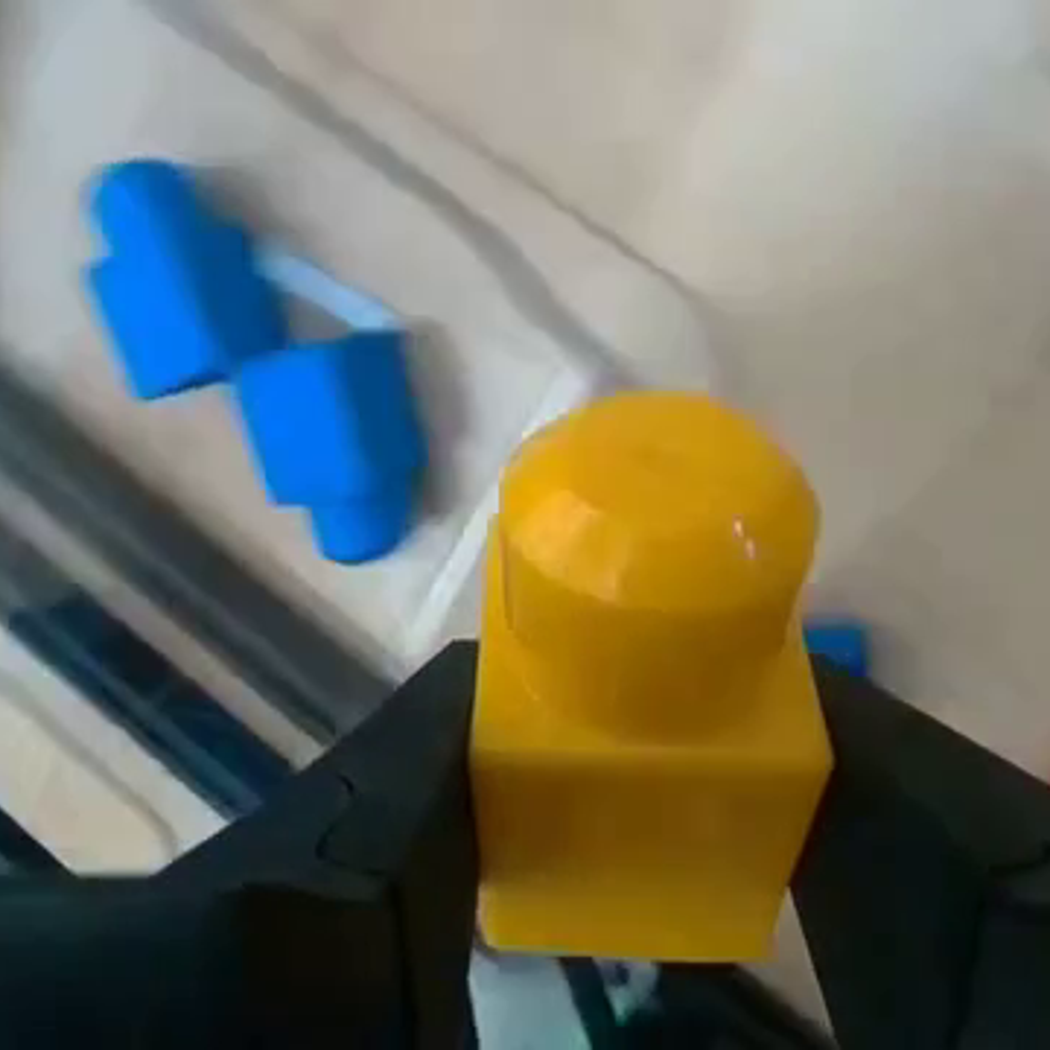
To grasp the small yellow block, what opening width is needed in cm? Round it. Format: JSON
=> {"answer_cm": 3}
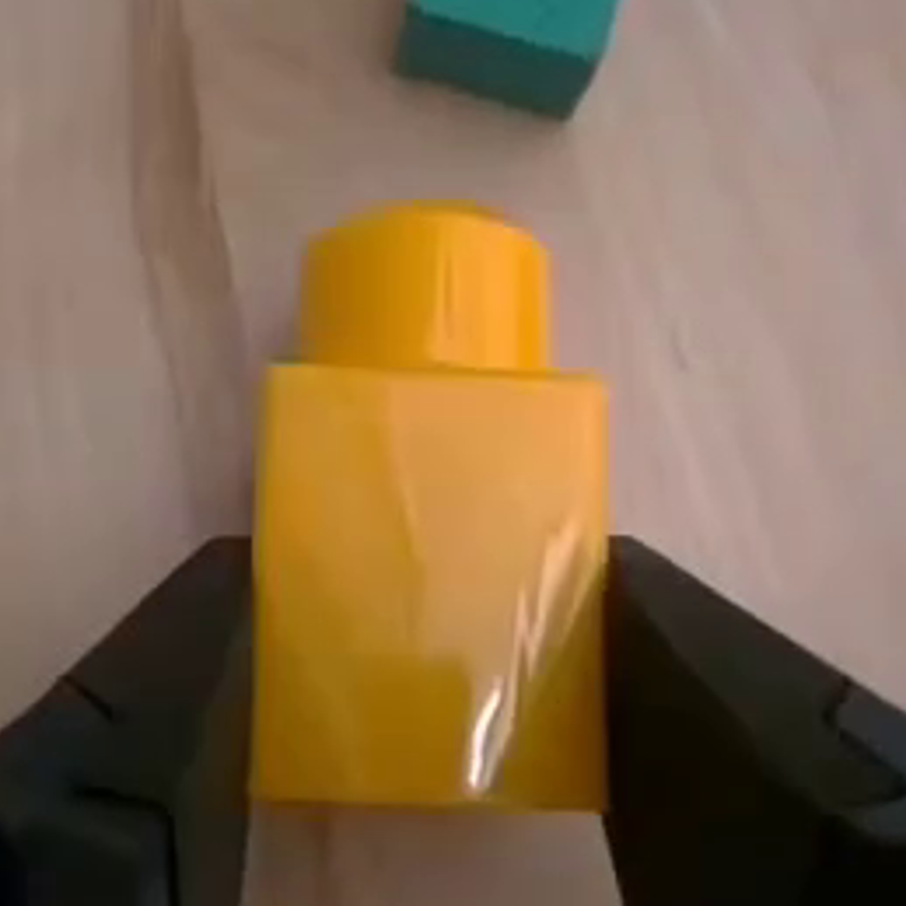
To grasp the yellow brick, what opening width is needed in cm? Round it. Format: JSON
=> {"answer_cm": 3}
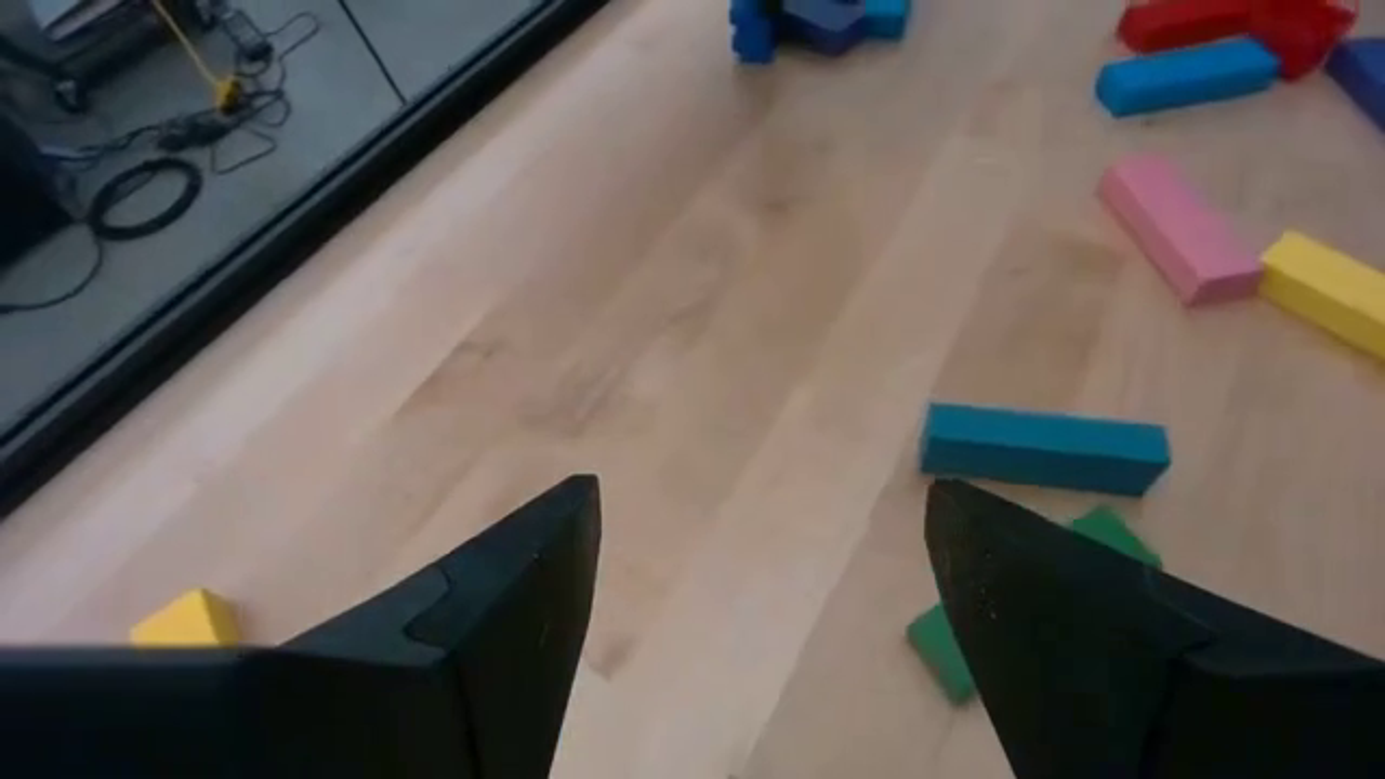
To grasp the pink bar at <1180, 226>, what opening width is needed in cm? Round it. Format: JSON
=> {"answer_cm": 3}
